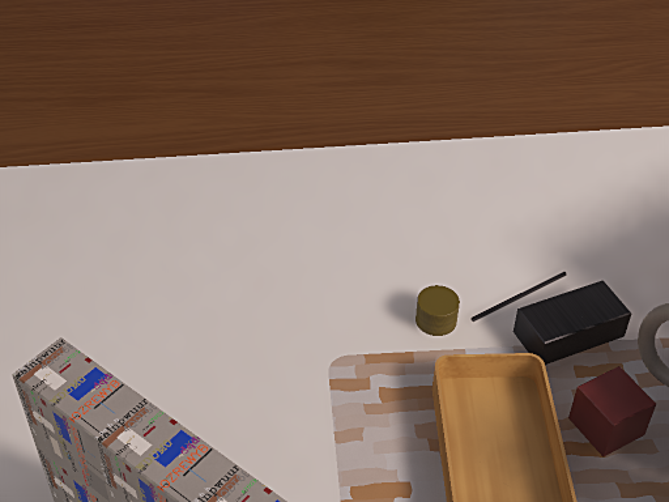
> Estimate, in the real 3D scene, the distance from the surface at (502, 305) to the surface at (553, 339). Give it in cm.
5.8 cm
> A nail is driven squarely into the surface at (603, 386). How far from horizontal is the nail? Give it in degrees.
90°
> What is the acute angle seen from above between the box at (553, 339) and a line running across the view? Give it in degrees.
24°
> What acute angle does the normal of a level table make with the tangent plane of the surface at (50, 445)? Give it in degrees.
0°
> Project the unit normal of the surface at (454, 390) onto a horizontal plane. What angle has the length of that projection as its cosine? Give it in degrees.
90°
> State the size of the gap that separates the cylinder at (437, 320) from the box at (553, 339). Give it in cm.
3.7 cm
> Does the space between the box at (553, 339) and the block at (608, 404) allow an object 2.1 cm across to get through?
yep
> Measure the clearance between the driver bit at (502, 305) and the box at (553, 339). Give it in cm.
2.0 cm
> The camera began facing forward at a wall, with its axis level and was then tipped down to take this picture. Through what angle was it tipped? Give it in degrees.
44°
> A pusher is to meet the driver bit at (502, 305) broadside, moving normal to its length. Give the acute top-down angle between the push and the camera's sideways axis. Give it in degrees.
57°
